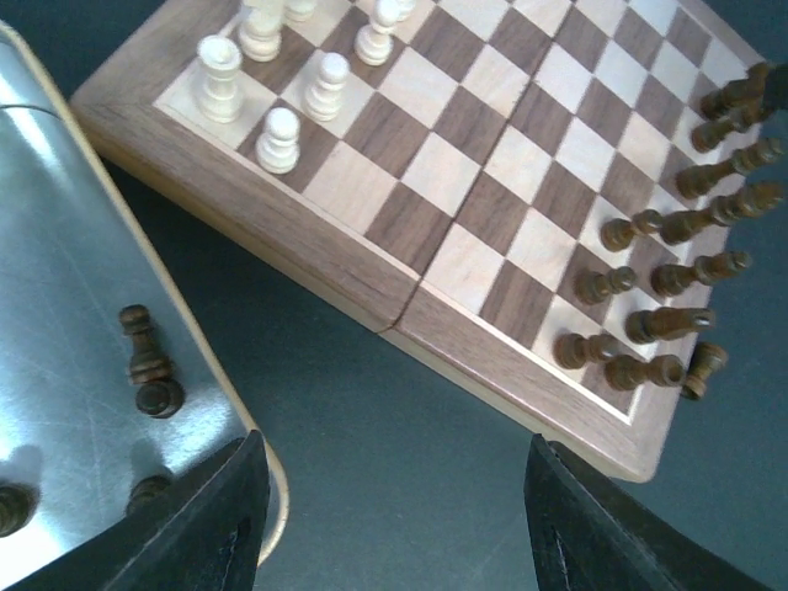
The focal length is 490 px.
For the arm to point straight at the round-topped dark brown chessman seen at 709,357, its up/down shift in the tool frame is 7.1 centimetres down.
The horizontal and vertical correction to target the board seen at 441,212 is 1.7 centimetres right and 1.4 centimetres up.
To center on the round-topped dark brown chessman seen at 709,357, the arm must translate right.
